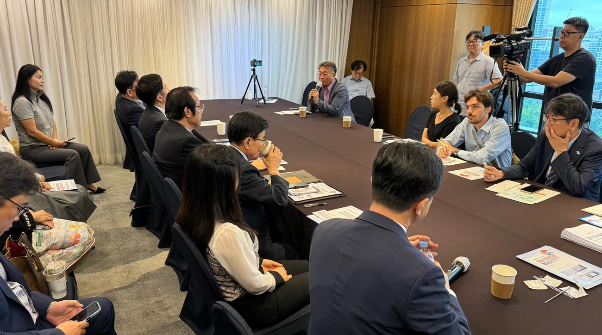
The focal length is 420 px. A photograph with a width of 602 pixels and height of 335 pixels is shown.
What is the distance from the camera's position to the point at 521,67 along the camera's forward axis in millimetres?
3773

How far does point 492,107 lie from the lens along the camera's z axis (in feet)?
10.8

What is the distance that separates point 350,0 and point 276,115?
2860 millimetres

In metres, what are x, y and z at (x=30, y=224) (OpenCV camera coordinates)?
(-1.55, 0.33, 2.44)

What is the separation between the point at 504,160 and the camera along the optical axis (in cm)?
317

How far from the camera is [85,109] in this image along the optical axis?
5250mm

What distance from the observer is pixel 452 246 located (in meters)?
1.83

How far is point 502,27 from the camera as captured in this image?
5.47m

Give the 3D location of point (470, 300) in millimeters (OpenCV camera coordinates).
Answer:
(580, 458, 1455)

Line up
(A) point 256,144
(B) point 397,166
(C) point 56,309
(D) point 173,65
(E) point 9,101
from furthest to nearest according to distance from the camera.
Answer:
1. (D) point 173,65
2. (E) point 9,101
3. (A) point 256,144
4. (C) point 56,309
5. (B) point 397,166

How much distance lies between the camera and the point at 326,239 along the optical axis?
125 centimetres

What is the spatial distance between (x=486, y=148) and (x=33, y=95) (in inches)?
158

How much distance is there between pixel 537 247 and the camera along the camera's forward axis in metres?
1.83

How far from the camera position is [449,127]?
3.67m

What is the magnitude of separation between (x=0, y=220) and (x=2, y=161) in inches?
9.3

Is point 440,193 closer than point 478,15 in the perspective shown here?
Yes

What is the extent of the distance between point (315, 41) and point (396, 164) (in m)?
5.64

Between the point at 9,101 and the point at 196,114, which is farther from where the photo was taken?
the point at 9,101

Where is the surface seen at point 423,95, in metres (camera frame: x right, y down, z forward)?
(1.69, -1.00, 5.87)

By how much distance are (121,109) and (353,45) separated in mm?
3891

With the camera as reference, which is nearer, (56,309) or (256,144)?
(56,309)

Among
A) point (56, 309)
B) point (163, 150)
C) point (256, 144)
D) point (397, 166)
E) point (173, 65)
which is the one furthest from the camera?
point (173, 65)

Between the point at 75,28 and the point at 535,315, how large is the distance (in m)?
5.39
